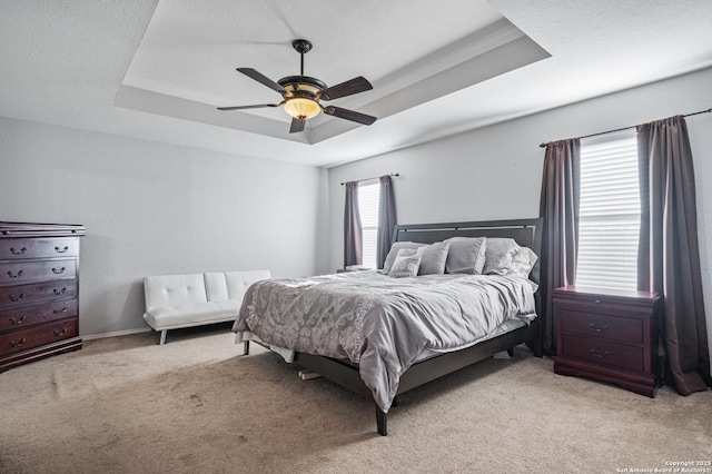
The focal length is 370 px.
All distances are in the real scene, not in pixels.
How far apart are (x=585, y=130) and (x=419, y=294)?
2491mm

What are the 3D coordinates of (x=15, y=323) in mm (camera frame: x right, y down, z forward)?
(-3220, 814, 3488)

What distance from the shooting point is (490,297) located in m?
3.05

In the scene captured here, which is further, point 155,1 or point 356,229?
point 356,229

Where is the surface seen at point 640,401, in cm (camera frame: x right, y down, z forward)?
(203, 117, 264)

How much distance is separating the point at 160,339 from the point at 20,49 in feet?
9.97

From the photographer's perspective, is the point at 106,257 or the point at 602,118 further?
the point at 106,257

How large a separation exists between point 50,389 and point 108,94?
2.61 meters

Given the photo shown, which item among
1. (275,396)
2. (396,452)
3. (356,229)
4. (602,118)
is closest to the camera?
(396,452)

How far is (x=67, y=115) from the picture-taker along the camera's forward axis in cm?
402

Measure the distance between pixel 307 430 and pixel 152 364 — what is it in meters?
2.09

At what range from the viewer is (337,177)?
6.75 metres

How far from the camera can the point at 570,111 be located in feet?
12.3

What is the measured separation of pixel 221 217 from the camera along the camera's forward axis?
5625 millimetres

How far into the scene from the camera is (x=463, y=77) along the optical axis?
11.1 ft

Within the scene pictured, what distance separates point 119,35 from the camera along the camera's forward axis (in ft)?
8.27

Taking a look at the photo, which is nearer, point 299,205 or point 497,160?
point 497,160

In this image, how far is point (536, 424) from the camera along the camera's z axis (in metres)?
2.31

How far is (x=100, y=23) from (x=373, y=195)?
13.7 ft

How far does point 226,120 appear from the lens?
14.9ft

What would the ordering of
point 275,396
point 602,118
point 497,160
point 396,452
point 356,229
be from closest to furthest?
point 396,452, point 275,396, point 602,118, point 497,160, point 356,229

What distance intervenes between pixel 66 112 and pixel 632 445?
5.59m

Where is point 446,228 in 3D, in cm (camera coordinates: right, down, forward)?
(117, -11, 478)
